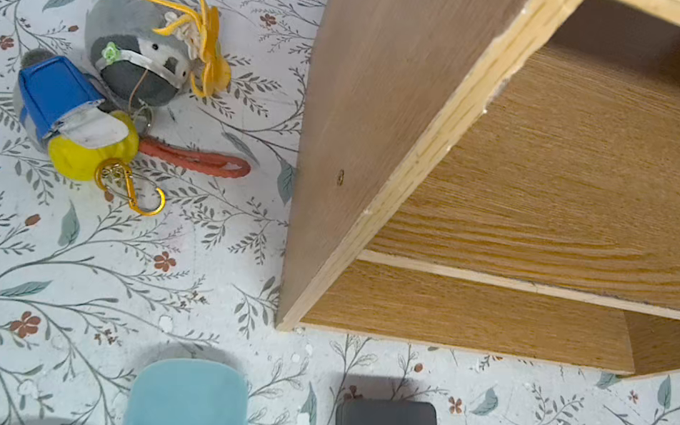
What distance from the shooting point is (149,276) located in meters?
0.348

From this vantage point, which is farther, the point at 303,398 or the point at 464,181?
the point at 303,398

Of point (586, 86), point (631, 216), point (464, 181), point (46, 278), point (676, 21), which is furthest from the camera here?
point (46, 278)

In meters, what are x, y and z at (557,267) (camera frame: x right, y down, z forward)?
(0.108, 0.025, 0.233)

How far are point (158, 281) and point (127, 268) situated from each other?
0.023 m

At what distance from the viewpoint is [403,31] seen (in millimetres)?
173

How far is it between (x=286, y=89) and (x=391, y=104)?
0.283 m

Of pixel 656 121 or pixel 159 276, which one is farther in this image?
pixel 159 276

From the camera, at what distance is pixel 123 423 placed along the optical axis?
11.65 inches

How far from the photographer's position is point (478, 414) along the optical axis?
1.207ft

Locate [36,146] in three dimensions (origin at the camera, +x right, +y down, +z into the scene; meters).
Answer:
(-0.215, -0.045, 0.353)

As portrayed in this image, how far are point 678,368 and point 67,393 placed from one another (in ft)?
1.414

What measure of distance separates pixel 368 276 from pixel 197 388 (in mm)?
136

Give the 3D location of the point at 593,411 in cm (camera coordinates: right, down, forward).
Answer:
(21.1, 15.4, 39.4)

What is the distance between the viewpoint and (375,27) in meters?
0.216

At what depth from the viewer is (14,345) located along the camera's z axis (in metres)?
0.313

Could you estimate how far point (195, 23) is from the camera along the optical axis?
0.364 metres

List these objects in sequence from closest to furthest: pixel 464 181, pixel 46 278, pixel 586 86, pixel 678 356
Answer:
pixel 464 181, pixel 586 86, pixel 46 278, pixel 678 356

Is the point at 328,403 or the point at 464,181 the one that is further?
the point at 328,403

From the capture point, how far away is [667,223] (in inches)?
10.45

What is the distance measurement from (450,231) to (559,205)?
7.0cm

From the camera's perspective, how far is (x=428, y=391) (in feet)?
1.200

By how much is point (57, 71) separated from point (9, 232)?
10.7 cm
